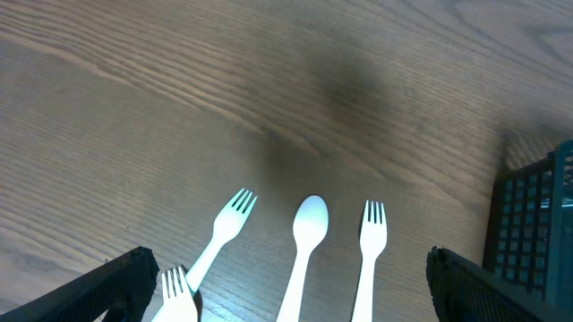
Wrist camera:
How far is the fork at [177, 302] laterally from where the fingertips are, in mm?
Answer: 101 millimetres to the left
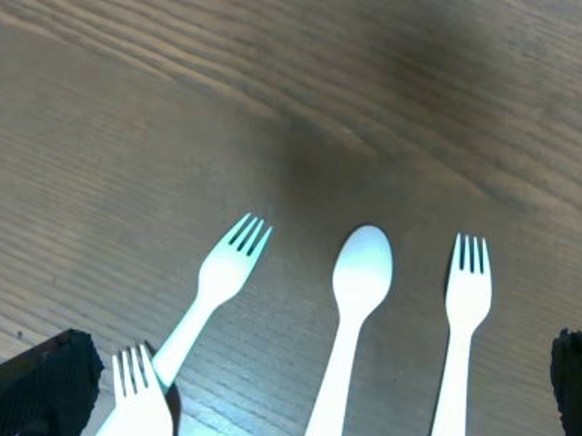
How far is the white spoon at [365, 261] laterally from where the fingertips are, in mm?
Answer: 26 millimetres to the right
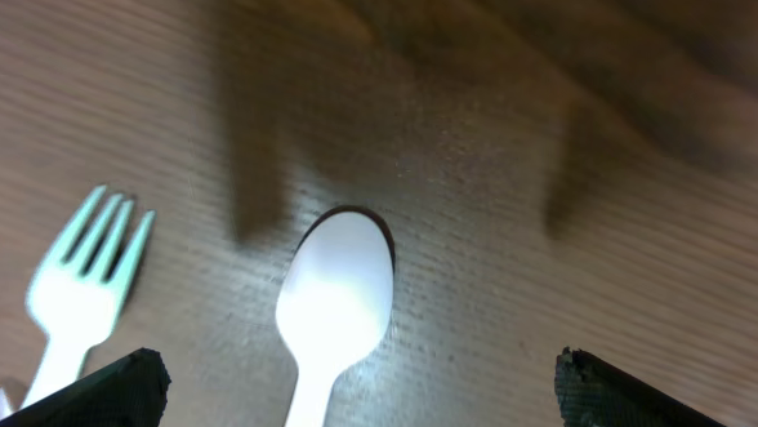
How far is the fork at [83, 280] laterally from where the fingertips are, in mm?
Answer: 78 millimetres to the left
